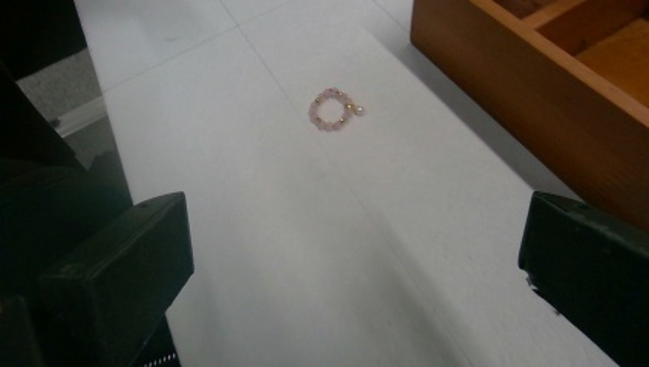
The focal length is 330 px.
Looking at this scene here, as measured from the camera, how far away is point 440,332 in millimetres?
140

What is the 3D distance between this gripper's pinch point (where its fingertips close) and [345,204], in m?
0.059

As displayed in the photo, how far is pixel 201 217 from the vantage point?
17.9 centimetres

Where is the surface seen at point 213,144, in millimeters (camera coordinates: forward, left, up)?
(199, 66, 23)

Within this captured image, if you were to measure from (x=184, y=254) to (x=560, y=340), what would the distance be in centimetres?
14.7

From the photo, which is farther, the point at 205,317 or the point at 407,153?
the point at 407,153

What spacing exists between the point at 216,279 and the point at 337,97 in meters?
0.123

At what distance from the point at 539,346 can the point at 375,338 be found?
6.5 centimetres

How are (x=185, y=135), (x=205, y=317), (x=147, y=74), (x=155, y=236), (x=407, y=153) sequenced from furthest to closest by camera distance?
(x=147, y=74) → (x=185, y=135) → (x=407, y=153) → (x=205, y=317) → (x=155, y=236)

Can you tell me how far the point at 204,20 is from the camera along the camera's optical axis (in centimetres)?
25.1

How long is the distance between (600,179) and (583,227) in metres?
0.096

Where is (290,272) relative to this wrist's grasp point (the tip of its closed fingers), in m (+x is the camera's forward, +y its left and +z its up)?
(0.048, 0.025, -0.037)

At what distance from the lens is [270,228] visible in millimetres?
171

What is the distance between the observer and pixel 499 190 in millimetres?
163

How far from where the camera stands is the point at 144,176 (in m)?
0.195

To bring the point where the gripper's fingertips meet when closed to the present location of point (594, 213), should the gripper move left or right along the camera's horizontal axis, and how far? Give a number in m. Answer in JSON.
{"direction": "right", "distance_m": 0.052}

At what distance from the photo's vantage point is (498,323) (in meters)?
0.139

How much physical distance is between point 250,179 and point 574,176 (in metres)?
0.160

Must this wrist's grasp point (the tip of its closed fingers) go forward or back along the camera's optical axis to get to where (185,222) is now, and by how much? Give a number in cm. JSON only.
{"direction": "back", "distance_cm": 2.6}

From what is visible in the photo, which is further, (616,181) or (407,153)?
(407,153)

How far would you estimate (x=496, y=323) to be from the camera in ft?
0.455

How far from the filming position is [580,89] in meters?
0.128

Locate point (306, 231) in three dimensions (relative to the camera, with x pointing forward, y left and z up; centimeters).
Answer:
(16.8, 0.9, -2.5)

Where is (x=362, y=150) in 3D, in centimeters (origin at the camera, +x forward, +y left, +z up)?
(18.4, -2.1, 1.8)

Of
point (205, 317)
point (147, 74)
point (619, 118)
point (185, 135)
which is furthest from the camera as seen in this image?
point (147, 74)

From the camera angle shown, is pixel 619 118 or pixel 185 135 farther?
pixel 185 135
